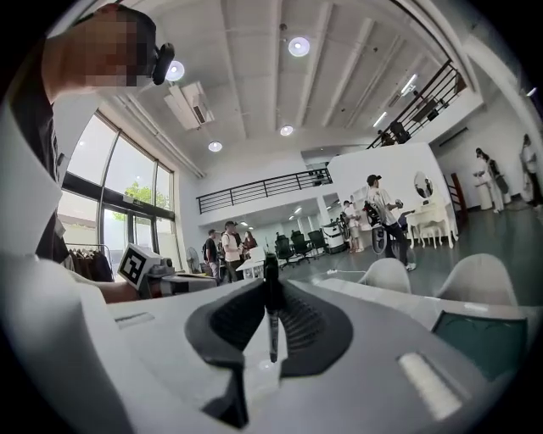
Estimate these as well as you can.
How far back from the lens is the spot at (355, 267)? Reply in plain English.
The spot at (355, 267) sits about 2.58 m away.

What's the range from the camera to the spot at (223, 139)? Reply in plain English.
It's roughly 5.52 m from the lens.

distance camera the spot at (252, 162)
Reply in plain English.
5.84 m, roughly.

Can you estimate how far the spot at (223, 139) is from the spot at (252, 162)? Reply in plain English.
Close to 1.91 m.

For this image, determine the depth of the spot at (291, 180). Reply in plain English.
Approximately 5.73 m.

If I'm looking through this camera, how far away is the spot at (213, 200)? Reply in plain English.
Around 5.49 m.

